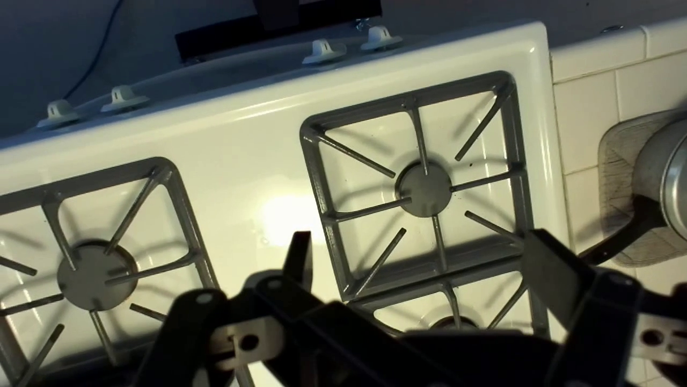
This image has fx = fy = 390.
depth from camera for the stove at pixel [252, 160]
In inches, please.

approximately 17.9 in

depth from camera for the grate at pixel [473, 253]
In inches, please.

approximately 20.2 in

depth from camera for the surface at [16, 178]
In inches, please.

approximately 17.0 in

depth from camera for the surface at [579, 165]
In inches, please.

approximately 19.4 in

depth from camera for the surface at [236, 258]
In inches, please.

approximately 18.9 in

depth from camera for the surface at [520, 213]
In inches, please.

approximately 20.2 in

